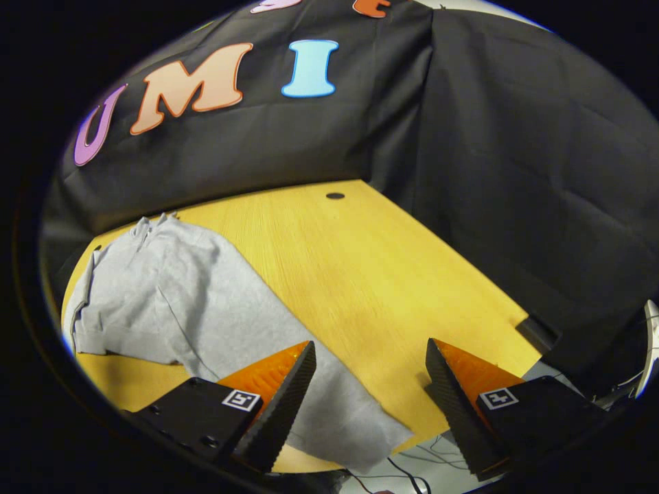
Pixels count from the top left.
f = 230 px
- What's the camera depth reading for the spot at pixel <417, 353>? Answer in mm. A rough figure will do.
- Approx. 220 millimetres.
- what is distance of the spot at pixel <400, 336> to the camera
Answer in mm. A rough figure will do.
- Approx. 245 millimetres.
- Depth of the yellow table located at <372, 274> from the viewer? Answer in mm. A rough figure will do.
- Approx. 352 millimetres.
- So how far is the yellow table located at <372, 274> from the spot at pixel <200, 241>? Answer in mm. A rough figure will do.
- Approx. 352 millimetres.
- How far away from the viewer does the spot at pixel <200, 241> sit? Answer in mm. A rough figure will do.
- Approx. 404 millimetres.
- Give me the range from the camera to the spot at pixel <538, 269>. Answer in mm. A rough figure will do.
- Approx. 470 millimetres.
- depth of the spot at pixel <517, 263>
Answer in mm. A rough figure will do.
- Approx. 537 millimetres.
